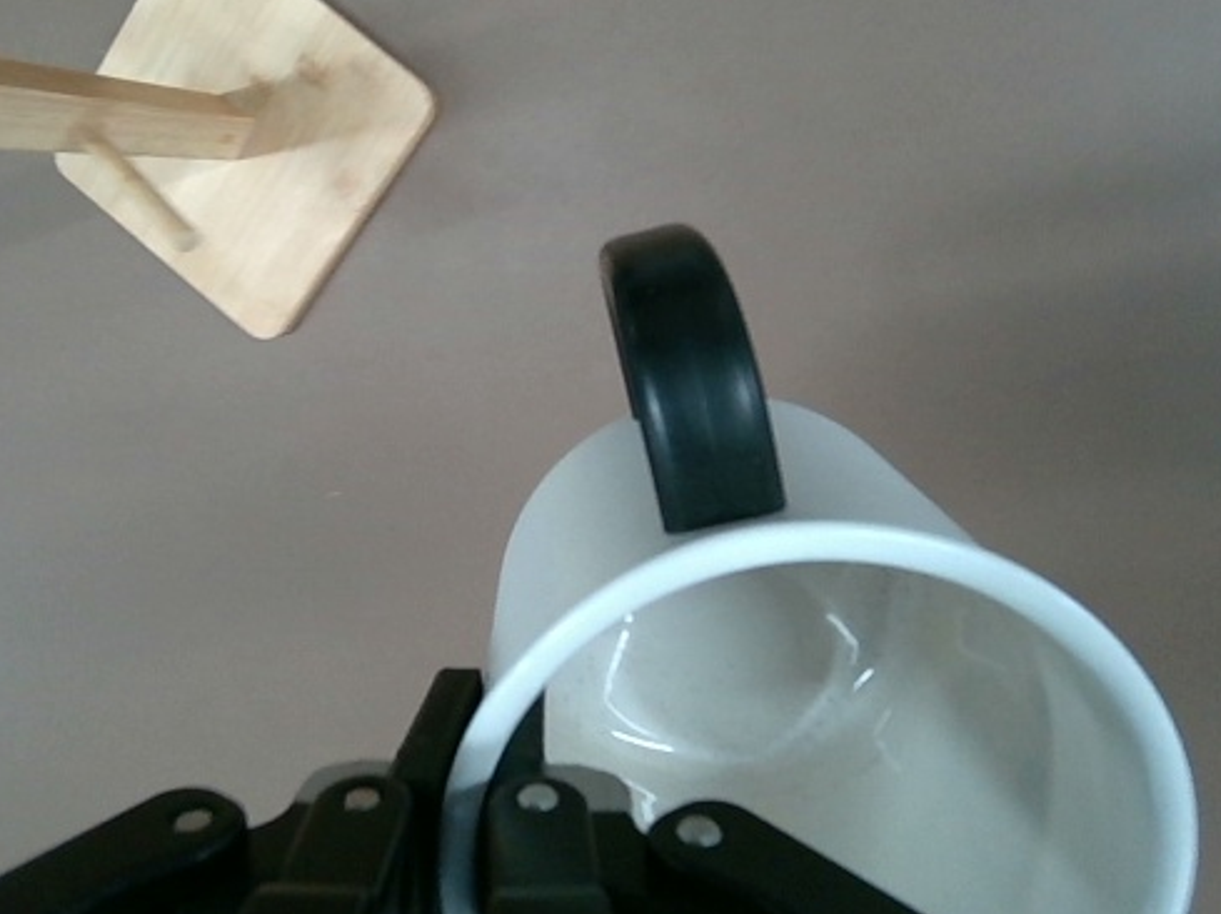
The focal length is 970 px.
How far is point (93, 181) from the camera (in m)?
0.519
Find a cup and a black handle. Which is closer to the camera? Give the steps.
Cup: at (820, 663), depth ≈ 19.7 cm
Black handle: at (697, 400), depth ≈ 11.6 cm
Comparison: 11.6 < 19.7
Closer: black handle
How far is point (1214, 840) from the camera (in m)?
0.464
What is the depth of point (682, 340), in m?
0.116
